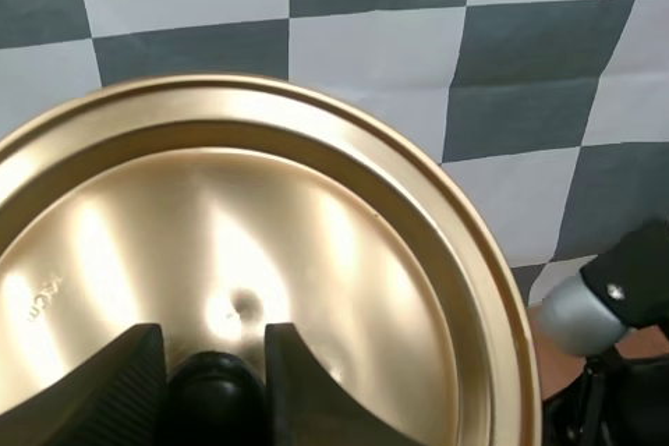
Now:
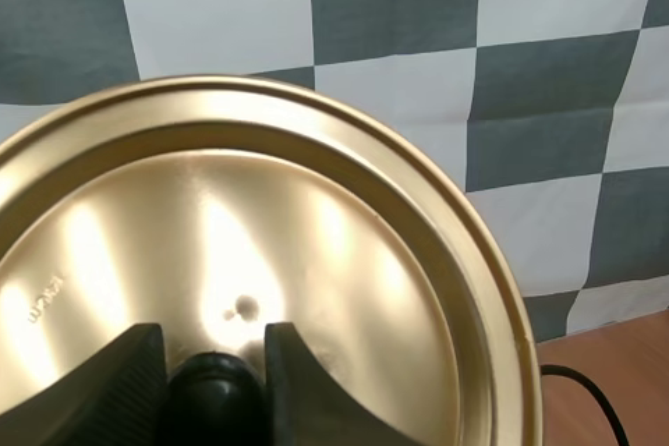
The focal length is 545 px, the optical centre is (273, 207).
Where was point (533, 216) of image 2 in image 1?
[508, 189]
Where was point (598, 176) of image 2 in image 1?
[576, 149]
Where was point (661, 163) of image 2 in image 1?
[639, 138]
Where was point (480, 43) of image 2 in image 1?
[470, 2]
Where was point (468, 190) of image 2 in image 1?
[447, 162]
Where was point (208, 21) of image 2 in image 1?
out of view
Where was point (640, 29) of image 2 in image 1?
out of view
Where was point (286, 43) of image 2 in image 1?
out of view
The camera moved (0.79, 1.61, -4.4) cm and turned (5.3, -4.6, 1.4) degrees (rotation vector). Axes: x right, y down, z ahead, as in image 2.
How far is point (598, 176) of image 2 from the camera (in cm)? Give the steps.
Match in image 1: (576, 149)
Lens distortion: small
Corrected for the turn = (576, 149) rotated by (-5.3, 4.6, -1.4) degrees = (633, 190)
Parallax in x = 633 − 598 = 35 px
Pixels from centre = 633 − 273 = 360 px
Depth = (focal length × move right − pixels from centre × move ahead) / parallax = (545 × 0.79 − 360 × (-4.4)) / 35 = (430.55 − (-1584)) / 35 = 2014.55 / 35 = 57.6 cm
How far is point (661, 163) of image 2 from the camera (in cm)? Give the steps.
Match in image 1: (639, 138)
Lens distortion: small
Corrected for the turn = (639, 138) rotated by (-5.3, 4.6, -1.4) degrees = (701, 176)
Parallax in x = 701 − 661 = 40 px
Pixels from centre = 701 − 273 = 428 px
Depth = (focal length × move right − pixels from centre × move ahead) / parallax = (545 × 0.79 − 428 × (-4.4)) / 40 = (430.55 − (-1883.2)) / 40 = 2313.75 / 40 = 57.8 cm
